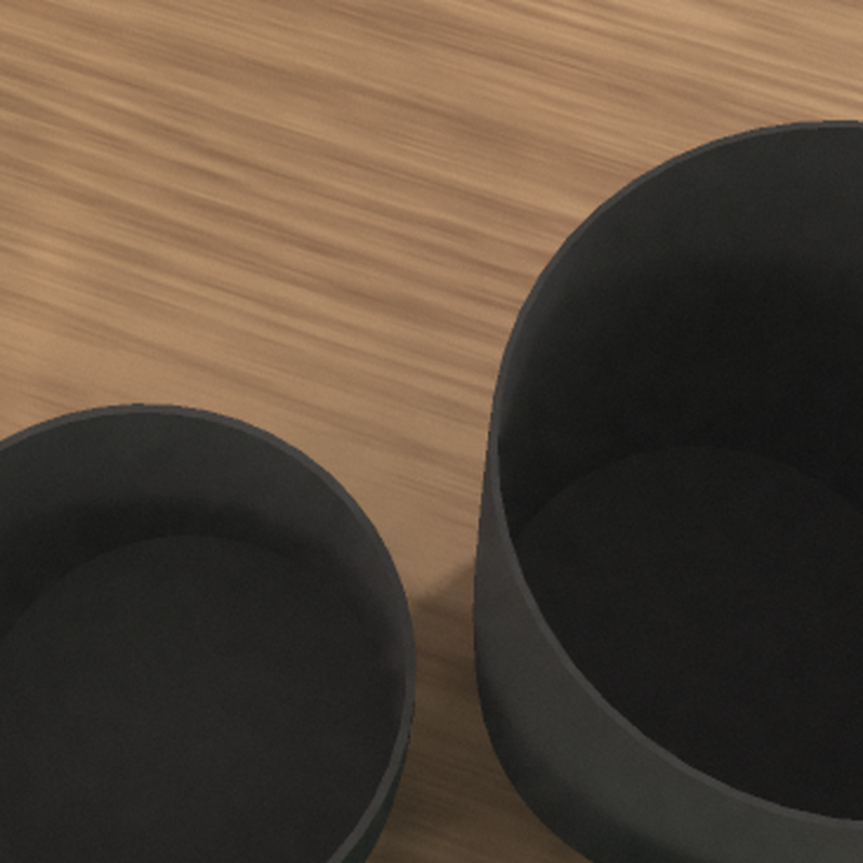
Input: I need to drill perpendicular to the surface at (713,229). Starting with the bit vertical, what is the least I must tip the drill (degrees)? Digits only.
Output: 90
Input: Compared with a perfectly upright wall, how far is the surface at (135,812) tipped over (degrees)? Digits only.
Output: 90
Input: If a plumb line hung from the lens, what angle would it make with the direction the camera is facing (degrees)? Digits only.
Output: 21
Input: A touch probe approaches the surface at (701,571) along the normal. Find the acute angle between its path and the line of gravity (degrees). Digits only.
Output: 0
